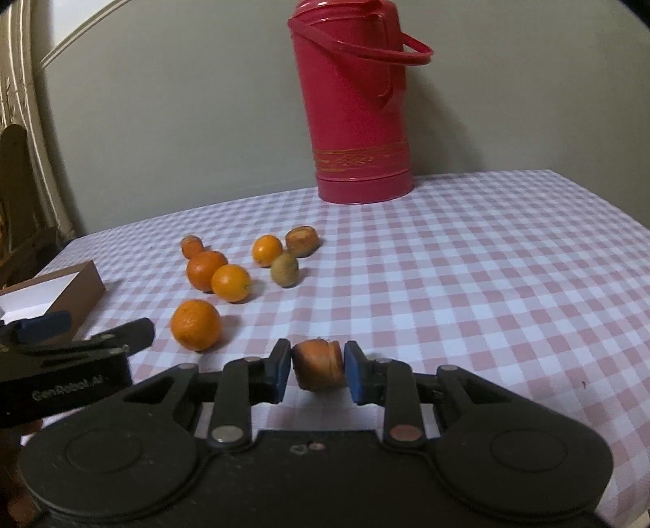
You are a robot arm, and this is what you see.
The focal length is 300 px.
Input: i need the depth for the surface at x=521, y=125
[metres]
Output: About 0.427 metres from the camera.
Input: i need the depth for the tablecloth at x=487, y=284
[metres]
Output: About 0.215 metres from the camera.
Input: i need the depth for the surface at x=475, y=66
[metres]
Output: About 0.389 metres from the camera.
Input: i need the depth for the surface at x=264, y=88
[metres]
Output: About 0.461 metres from the camera.
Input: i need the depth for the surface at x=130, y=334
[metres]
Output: About 0.139 metres from the camera.
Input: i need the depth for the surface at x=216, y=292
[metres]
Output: About 0.249 metres from the camera.
